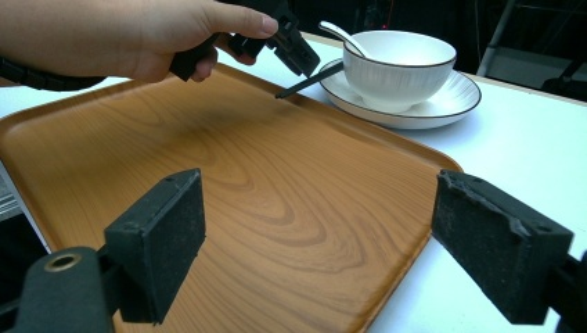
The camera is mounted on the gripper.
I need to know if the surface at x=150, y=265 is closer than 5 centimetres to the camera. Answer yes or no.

no

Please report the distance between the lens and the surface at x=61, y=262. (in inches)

about 2.4 inches

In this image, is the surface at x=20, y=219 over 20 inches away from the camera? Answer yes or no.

no

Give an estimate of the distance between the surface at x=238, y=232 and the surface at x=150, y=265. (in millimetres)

about 141 millimetres

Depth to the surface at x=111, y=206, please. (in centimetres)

about 22.0 centimetres

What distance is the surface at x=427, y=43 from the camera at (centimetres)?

about 33.4 centimetres

